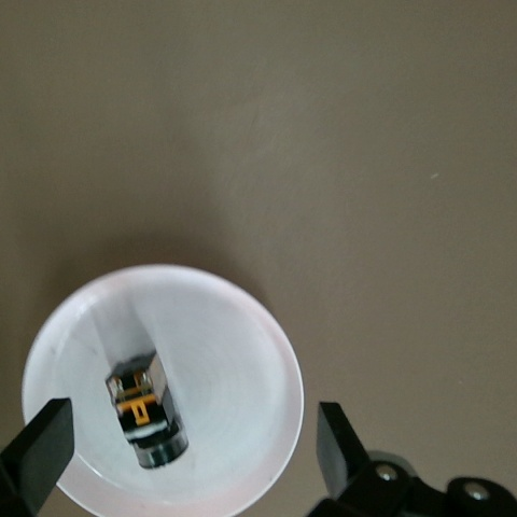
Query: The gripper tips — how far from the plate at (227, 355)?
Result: Close to 0.117 meters.
